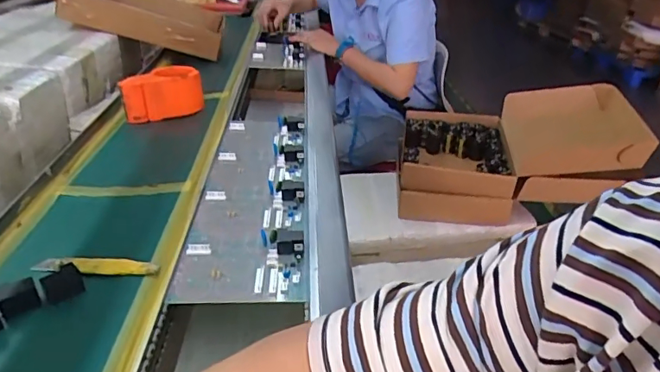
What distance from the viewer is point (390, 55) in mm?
1354

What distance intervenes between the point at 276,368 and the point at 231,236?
341 mm

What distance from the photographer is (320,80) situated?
139.0cm

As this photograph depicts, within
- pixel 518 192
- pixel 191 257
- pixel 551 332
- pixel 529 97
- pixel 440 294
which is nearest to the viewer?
pixel 551 332

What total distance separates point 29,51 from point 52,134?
21.6 cm

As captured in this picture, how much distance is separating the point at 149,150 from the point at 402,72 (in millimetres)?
690

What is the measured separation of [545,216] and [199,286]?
80.6 centimetres

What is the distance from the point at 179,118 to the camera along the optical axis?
3.043 ft

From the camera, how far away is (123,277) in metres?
0.54

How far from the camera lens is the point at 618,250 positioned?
21.7cm

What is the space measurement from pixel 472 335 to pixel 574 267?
67 millimetres

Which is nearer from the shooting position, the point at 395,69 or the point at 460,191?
the point at 460,191

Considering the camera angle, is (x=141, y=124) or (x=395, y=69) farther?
(x=395, y=69)

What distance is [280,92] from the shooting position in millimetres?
1323

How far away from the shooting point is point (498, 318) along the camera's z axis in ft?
0.85

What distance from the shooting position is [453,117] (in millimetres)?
1255

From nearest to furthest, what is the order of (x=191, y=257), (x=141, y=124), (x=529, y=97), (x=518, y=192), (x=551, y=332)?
(x=551, y=332) → (x=191, y=257) → (x=141, y=124) → (x=518, y=192) → (x=529, y=97)

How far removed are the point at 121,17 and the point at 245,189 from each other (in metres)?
0.75

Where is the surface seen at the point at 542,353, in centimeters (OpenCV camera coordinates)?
(10.3, 8.1, 23.7)

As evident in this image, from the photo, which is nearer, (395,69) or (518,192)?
(518,192)

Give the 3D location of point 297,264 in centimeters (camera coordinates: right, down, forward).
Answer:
(-3.6, 9.0, 57.8)

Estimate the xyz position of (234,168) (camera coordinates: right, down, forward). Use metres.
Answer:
(-0.144, -0.027, 0.774)

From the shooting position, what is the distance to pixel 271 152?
0.81m
